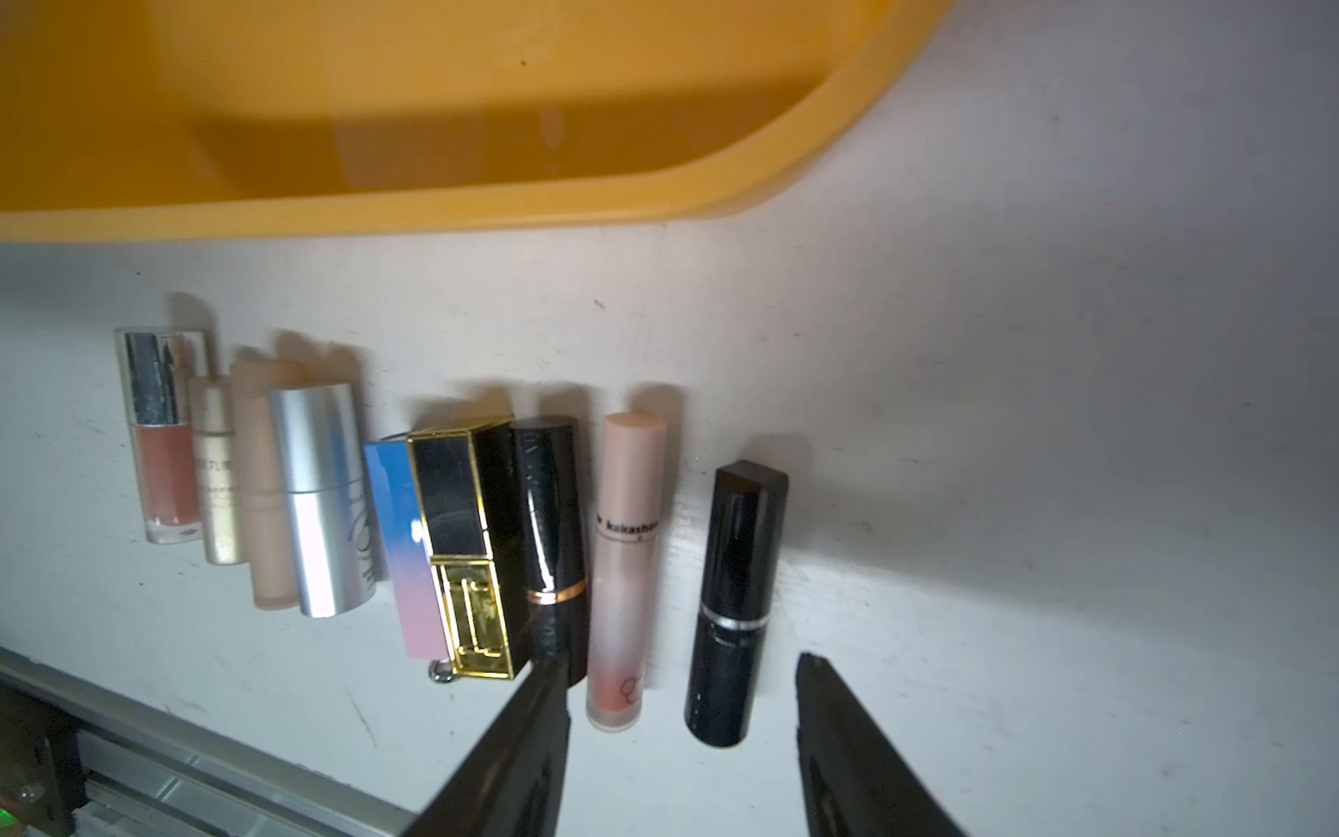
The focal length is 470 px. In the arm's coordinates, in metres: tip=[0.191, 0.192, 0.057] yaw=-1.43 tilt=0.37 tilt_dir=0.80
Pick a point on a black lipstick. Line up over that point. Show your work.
Black lipstick: pixel (736, 602)
Going straight down, the gripper lands at: (706, 590)
Offset right in the picture ≈ 0.009 m
Offset up in the picture ≈ -0.002 m
Picture right, in the arm's axes = (cos(yaw), sin(yaw)) = (cos(-1.43), sin(-1.43)) = (0.140, -0.990)
Picture up, in the arm's axes = (-sin(yaw), cos(yaw)) = (0.990, 0.140)
Move = offset right · picture right + offset up · picture up = 0.009 · (0.140, -0.990) + (-0.002) · (0.990, 0.140) = (-0.001, -0.009) m
Goal = tip + move = (0.191, 0.192) + (-0.001, -0.009) = (0.190, 0.183) m
Length of the move = √((-0.001)² + (-0.009)²) = 0.009 m
Lined up to begin with (within 0.02 m)? 0.009 < 0.02, so yes
